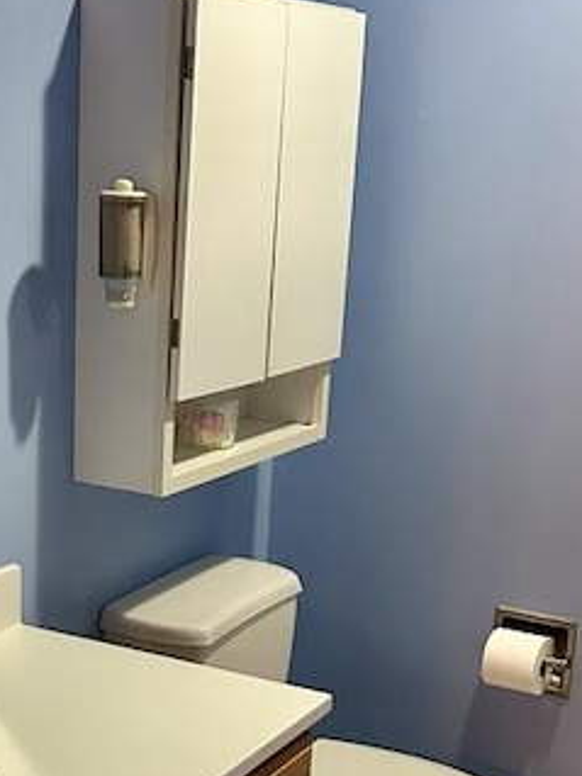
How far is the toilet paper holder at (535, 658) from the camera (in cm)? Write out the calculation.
Endpoints: (482, 650), (574, 668)
True size ≈ 17.7 cm
Size in the image = √((574 − 482)² + (668 − 650)²) = 94 px
Focal length ≈ 1460 px
Depth = focal length × true size ÷ size in the image = 1460 × 17.7 ÷ 94 = 274.9 cm
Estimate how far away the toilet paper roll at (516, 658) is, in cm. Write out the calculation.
Endpoints: (481, 654), (549, 669)
True size ≈ 12.9 cm
Size in the image = √((549 − 481)² + (669 − 654)²) = 70 px
Depth = focal length × true size ÷ size in the image = 1460 × 12.9 ÷ 70 = 269.1 cm
